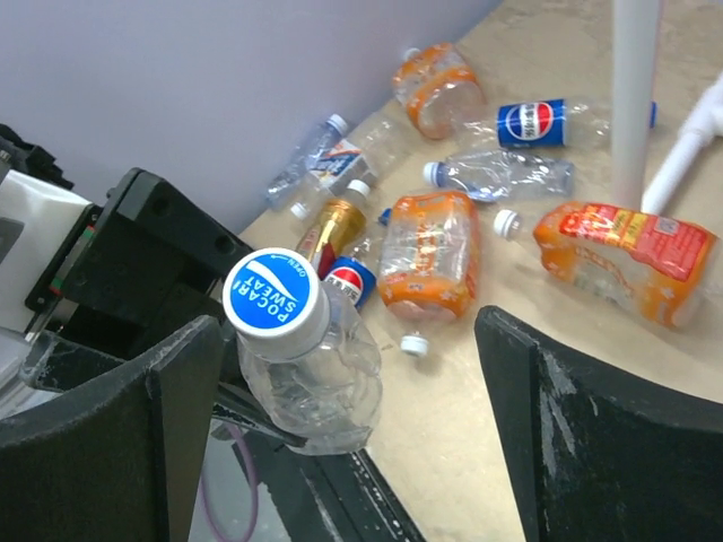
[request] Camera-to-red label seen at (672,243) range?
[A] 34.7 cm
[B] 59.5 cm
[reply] [A]
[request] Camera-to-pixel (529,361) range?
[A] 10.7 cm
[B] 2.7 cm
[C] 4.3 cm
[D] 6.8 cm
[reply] [A]
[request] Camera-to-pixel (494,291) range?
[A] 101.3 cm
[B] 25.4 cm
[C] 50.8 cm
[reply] [C]
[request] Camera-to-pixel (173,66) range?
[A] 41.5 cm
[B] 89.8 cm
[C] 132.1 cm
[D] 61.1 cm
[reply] [D]
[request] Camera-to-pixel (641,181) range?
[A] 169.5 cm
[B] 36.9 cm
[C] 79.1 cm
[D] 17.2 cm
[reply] [B]
